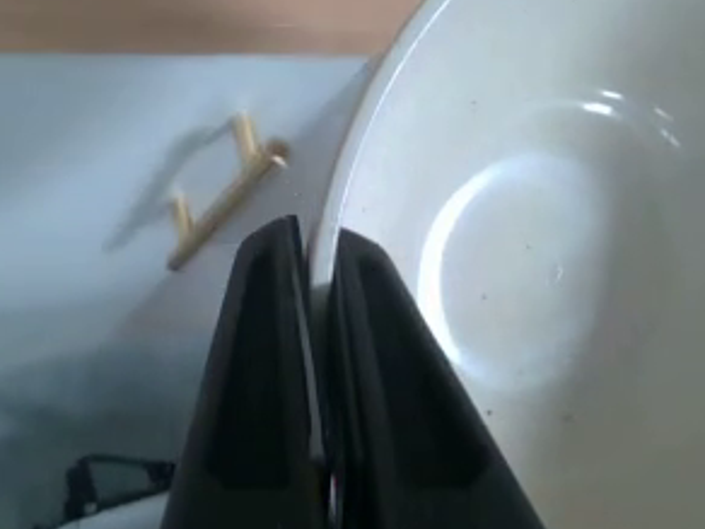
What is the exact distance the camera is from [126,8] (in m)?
0.210

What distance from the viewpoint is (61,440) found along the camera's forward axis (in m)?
0.902

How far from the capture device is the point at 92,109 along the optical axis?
0.277m

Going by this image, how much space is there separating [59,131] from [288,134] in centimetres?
10.6

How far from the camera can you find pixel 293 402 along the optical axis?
0.276 ft

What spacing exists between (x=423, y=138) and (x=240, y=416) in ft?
0.260

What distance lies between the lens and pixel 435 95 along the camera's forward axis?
14.0 centimetres

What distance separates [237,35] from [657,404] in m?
0.150

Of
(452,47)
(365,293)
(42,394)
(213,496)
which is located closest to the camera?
(213,496)

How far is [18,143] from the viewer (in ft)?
0.940

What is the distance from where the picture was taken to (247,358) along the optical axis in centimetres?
8.8

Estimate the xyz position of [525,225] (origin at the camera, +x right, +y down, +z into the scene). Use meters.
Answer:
(0.036, -0.008, 0.172)

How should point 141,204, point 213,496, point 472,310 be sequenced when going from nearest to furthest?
point 213,496 → point 472,310 → point 141,204

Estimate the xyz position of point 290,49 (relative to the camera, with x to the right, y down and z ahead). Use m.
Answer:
(-0.020, -0.067, 0.244)

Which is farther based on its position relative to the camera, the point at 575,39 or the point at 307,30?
the point at 307,30

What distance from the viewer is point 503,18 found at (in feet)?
0.450

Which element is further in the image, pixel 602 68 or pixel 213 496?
pixel 602 68

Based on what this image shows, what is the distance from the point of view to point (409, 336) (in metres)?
0.094

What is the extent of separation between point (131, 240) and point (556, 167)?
337mm

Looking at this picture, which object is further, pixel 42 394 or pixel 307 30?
pixel 42 394

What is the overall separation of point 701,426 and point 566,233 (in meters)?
0.050

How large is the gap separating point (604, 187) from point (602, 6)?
0.135 feet

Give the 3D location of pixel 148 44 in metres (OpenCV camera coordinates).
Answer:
(-0.058, -0.062, 0.216)
